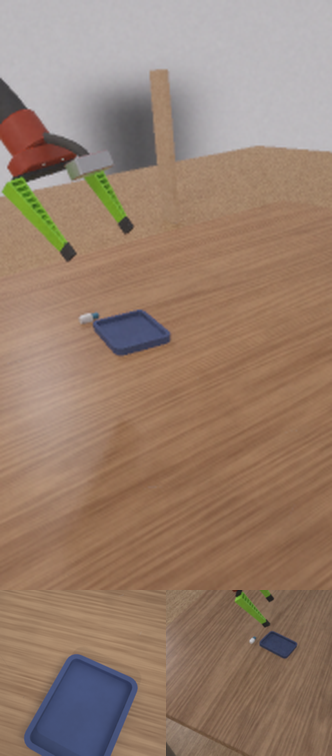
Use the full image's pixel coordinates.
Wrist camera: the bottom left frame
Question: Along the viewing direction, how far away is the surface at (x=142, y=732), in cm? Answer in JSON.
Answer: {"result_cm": 21.6}

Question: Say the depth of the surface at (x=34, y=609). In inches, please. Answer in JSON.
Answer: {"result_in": 10.5}

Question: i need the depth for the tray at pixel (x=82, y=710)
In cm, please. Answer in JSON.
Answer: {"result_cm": 21.8}

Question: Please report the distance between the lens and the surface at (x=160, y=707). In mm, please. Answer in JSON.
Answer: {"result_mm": 226}

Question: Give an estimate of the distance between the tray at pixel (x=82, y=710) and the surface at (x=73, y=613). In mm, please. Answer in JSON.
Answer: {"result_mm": 125}

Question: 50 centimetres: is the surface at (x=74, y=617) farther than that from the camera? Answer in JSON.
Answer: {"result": false}

